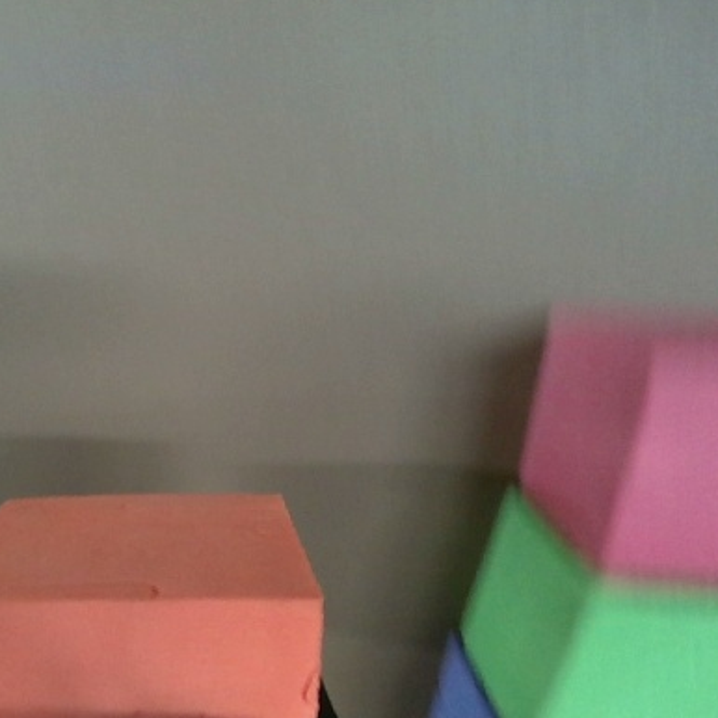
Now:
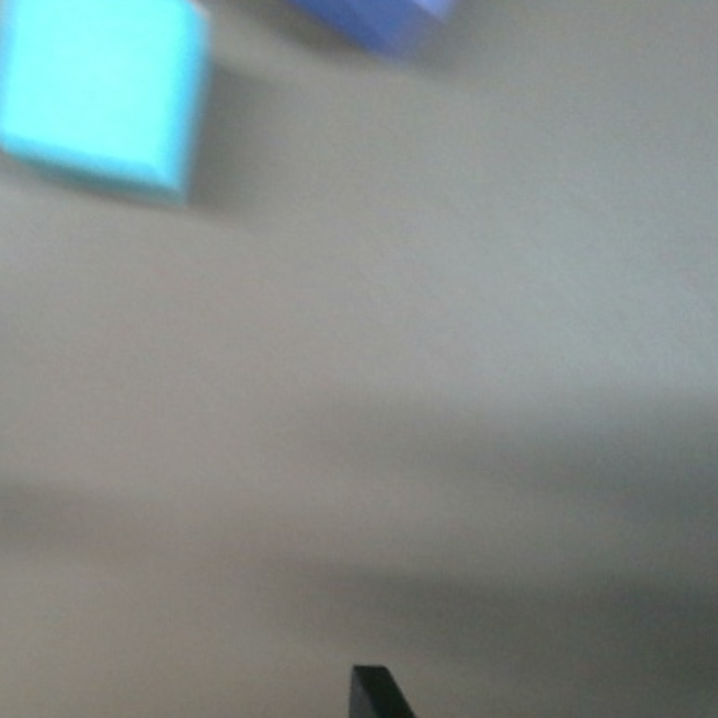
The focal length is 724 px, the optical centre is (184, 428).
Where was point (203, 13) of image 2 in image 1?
out of view
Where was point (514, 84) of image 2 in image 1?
out of view
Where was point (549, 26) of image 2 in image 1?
out of view
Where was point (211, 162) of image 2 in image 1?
out of view
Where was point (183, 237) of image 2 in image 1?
out of view
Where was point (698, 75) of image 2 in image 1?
out of view
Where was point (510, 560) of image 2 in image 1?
out of view
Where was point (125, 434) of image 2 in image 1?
out of view
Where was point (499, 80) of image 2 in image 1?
out of view
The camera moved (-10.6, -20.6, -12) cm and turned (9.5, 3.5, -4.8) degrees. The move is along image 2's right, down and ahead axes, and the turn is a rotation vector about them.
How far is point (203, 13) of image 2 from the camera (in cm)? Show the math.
Same point in image 1: out of view, so can't triangulate
Estimated depth ≈ 28.8 cm
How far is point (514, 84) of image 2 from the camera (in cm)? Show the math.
Same point in image 1: out of view, so can't triangulate
Estimated depth ≈ 29.0 cm
